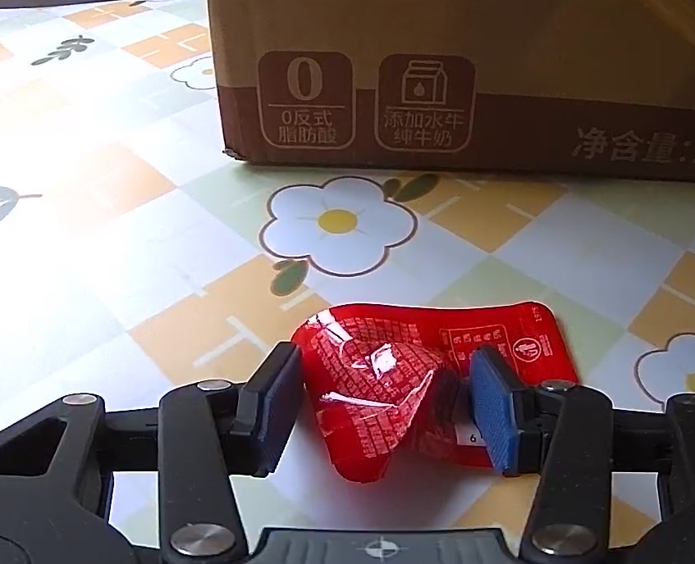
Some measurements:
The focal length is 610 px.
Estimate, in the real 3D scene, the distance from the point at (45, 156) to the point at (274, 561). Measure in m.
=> Around 0.253 meters, point to point.
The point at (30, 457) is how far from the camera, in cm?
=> That's 8.5 centimeters.
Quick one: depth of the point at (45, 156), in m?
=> 0.256 meters.
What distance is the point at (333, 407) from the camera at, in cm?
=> The point at (333, 407) sits about 13.8 centimeters away.
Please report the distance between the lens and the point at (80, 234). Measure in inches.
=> It's about 8.6 inches away.
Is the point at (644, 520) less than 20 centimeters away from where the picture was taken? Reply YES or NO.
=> YES
